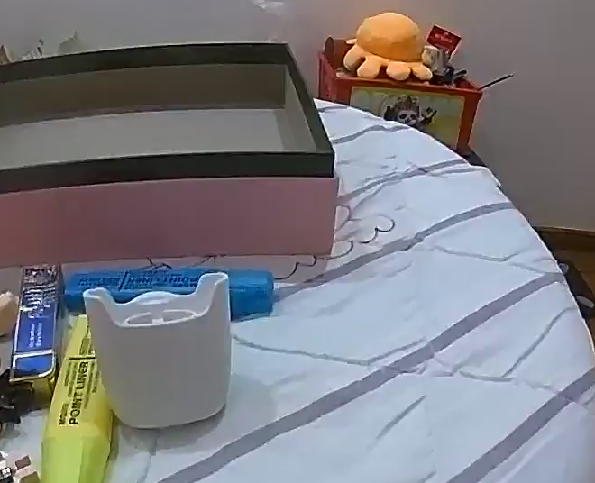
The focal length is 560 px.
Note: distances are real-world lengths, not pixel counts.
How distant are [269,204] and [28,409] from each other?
0.513 feet

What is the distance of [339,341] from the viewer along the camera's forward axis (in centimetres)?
25.1

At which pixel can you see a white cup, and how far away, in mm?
[160, 353], 194 mm

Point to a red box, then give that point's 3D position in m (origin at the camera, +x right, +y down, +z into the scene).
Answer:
(457, 113), at (0.352, -0.292, 1.178)

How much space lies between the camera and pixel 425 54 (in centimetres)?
120.2

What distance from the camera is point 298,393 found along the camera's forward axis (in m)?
0.224

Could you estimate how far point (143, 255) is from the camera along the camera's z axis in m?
0.298

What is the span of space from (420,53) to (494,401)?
1.081 metres

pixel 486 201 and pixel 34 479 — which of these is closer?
pixel 34 479

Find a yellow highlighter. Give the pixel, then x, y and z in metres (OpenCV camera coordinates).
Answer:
(77, 430), at (-0.081, 0.068, 0.186)

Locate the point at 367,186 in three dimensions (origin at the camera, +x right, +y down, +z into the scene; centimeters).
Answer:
(4.7, -3.8, 37.7)

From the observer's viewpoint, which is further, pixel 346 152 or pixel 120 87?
pixel 120 87

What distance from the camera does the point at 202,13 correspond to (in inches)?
47.59

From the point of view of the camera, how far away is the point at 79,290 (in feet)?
0.849

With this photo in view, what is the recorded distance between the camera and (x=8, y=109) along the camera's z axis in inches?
17.93

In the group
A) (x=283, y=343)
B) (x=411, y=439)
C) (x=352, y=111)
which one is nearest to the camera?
(x=411, y=439)

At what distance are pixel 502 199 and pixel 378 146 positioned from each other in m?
0.104

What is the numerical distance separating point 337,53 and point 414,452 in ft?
3.750

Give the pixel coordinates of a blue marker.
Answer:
(171, 281)

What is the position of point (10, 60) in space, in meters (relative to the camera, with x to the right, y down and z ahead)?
(-0.657, -0.470, 1.165)

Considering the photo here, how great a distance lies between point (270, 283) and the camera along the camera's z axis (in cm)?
26.4
